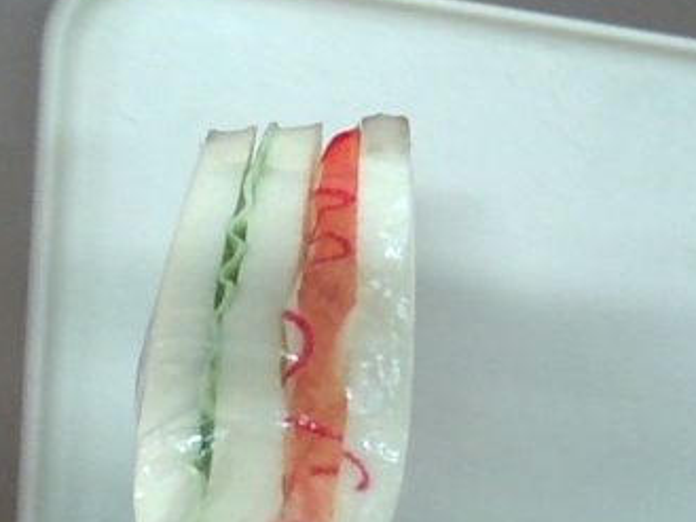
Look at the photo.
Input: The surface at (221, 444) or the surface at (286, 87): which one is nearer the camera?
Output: Going with the surface at (221, 444).
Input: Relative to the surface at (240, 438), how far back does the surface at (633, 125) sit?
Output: My estimate is 14.8cm.
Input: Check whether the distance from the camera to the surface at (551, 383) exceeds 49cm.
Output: Nope.
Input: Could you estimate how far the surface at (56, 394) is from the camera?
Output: Maybe 29.7cm.
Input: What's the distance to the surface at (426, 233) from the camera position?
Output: Roughly 29.1cm.
